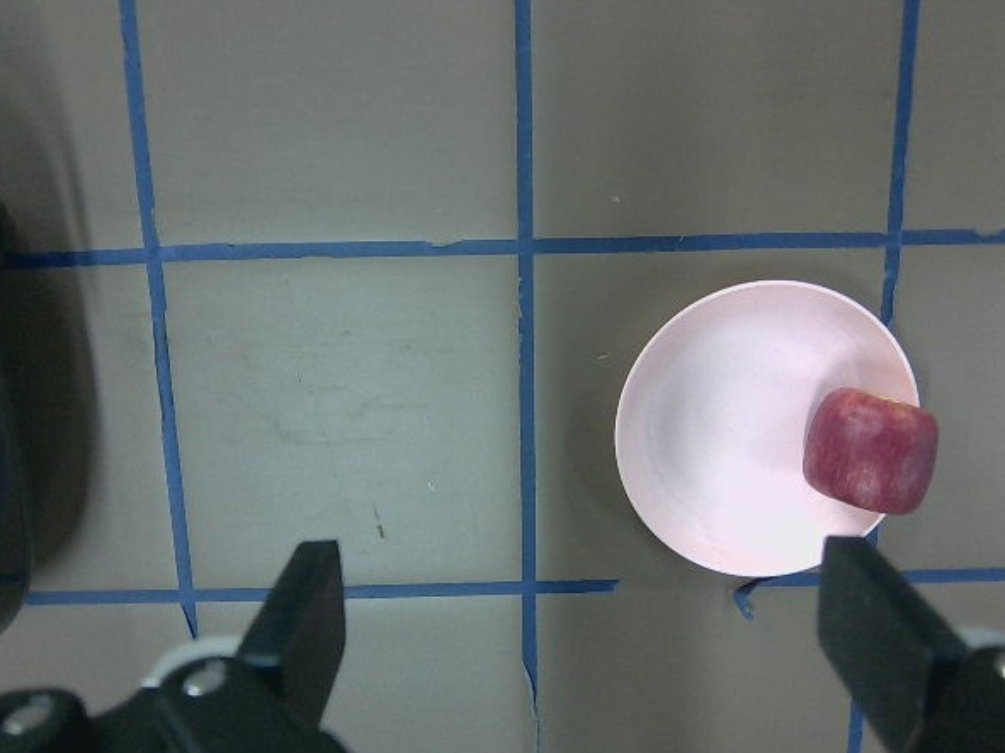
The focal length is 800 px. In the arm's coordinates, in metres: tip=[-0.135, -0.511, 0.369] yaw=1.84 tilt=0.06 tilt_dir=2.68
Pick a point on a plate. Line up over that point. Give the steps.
Plate: pixel (721, 429)
Spot straight below the gripper: (531, 332)
Error right in the picture: about 0.128 m
Error up in the picture: about -0.067 m
Picture right, in the arm's axes = (cos(yaw), sin(yaw)) = (cos(1.84), sin(1.84)) = (-0.266, 0.964)
Picture up, in the arm's axes = (-sin(yaw), cos(yaw)) = (-0.964, -0.266)
Move = error right * picture right + error up * picture up = 0.128 * (-0.266, 0.964) + (-0.067) * (-0.964, -0.266) = (0.031, 0.141) m
Goal = tip + move = (-0.135, -0.511) + (0.031, 0.141) = (-0.104, -0.370) m
Length of the move = sqrt(0.031^2 + 0.141^2) = 0.144 m
Lined up to begin with (within 0.02 m)? 0.144 >= 0.02, so no
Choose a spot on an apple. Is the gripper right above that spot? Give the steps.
Apple: pixel (869, 451)
Spot straight below the gripper: (531, 332)
Error right in the picture: about 0.197 m
Error up in the picture: about -0.065 m
Picture right, in the arm's axes = (cos(yaw), sin(yaw)) = (cos(1.84), sin(1.84)) = (-0.266, 0.964)
Picture up, in the arm's axes = (-sin(yaw), cos(yaw)) = (-0.964, -0.266)
Move = error right * picture right + error up * picture up = 0.197 * (-0.266, 0.964) + (-0.065) * (-0.964, -0.266) = (0.010, 0.207) m
Goal = tip + move = (-0.135, -0.511) + (0.010, 0.207) = (-0.125, -0.304) m
Length of the move = sqrt(0.010^2 + 0.207^2) = 0.207 m
Lined up (within 0.02 m)? 0.207 >= 0.02, so no
